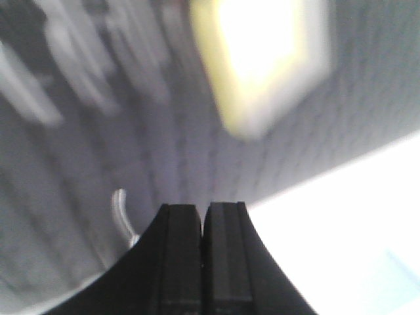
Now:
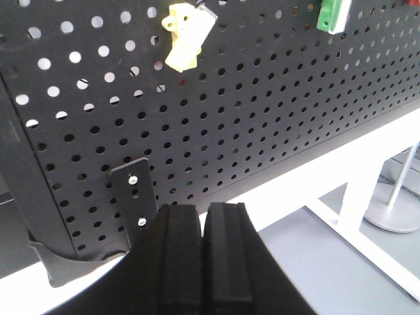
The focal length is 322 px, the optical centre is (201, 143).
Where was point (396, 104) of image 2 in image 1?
out of view
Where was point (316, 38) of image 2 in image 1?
out of view
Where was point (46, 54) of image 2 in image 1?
out of view
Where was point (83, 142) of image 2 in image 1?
[31, 175]
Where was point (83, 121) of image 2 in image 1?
[27, 144]
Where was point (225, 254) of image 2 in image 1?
on the gripper
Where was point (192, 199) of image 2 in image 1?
hidden
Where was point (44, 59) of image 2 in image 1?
out of view
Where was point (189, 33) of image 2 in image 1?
out of view
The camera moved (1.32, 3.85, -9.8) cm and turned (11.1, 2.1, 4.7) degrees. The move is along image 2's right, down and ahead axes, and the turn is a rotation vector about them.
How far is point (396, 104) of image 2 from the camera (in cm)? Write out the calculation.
Match in image 1: out of view, so can't triangulate
Depth ~ 40.4 cm
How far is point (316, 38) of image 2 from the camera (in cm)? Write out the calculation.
Match in image 1: out of view, so can't triangulate
Depth ~ 26.7 cm
